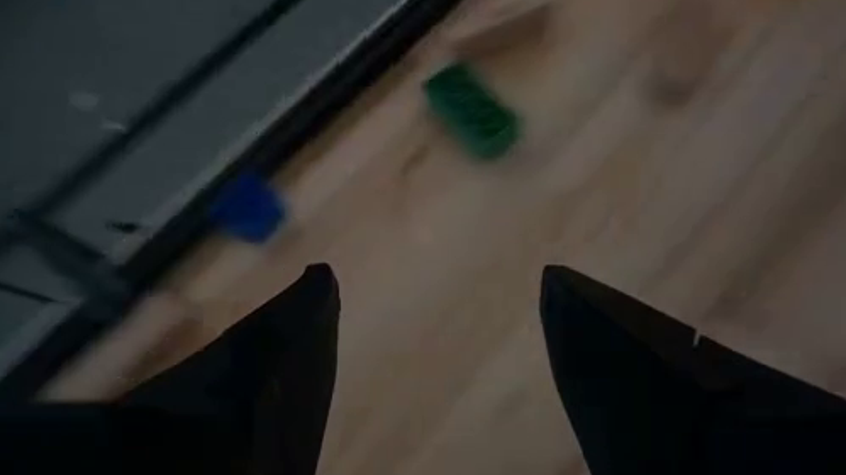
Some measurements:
Find the distance between the blue block located at (250, 207) and the camera.
Options: 21 inches | 13 inches | 58 inches | 35 inches
13 inches

Find the distance between the green block located at (470, 111) and the camera.
Options: 13 inches | 25 inches
13 inches

Estimate how far the green block located at (470, 111) lies from the blue block located at (250, 207) in the physical scene.
Options: 17 inches | 10 inches | 6 inches
6 inches

